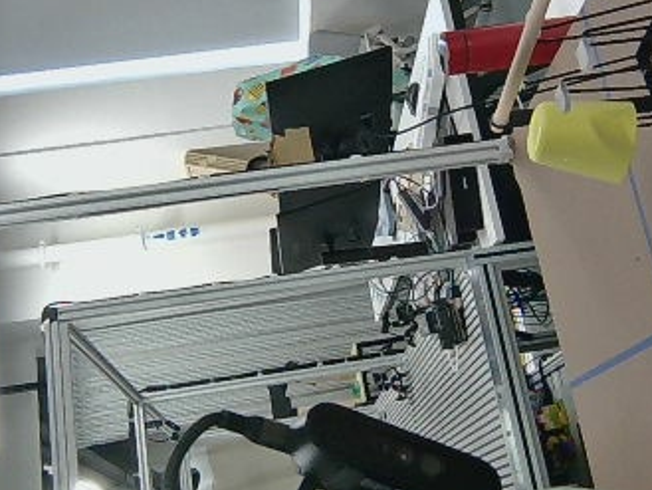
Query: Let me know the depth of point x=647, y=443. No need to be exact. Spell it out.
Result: One thousand one hundred sixteen millimetres.
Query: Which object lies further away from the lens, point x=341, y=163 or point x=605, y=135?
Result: Point x=341, y=163.
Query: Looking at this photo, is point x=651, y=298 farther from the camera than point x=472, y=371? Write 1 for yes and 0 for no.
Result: 0
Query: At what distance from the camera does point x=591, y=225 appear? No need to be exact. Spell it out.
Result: One thousand one hundred eighty-one millimetres.
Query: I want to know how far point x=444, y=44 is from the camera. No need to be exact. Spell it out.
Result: One thousand three hundred forty-six millimetres.
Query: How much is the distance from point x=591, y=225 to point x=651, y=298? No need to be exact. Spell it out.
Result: One hundred seventy millimetres.
